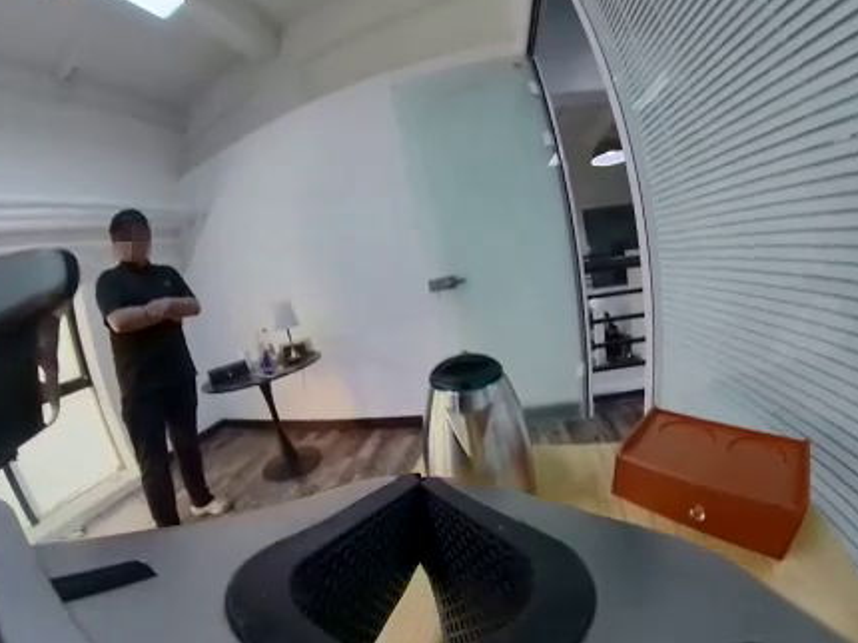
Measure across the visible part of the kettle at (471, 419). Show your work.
Actual size ≈ 12.2 cm
Edge pixels: (426, 414), (525, 426)
Size in pixels = √((525 − 426)² + (426 − 414)²) = 100 px
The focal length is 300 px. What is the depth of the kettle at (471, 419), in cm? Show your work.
Distance = focal length × actual size / size in pixels = 300 × 12.2 / 100 = 36.6 cm
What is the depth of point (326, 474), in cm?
180.6
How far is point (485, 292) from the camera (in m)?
1.805
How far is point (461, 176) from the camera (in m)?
1.689
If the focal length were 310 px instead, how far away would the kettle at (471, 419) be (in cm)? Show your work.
Distance = focal length × actual size / size in pixels = 310 × 12.2 / 100 = 37.8 cm
